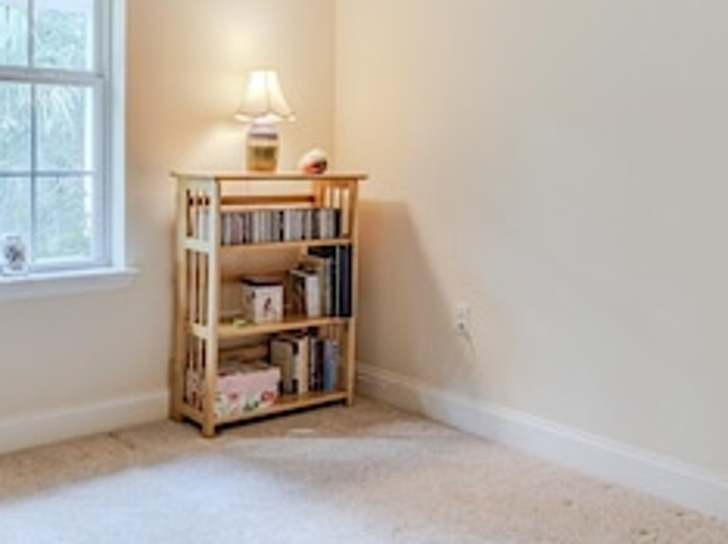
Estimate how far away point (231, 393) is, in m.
3.393
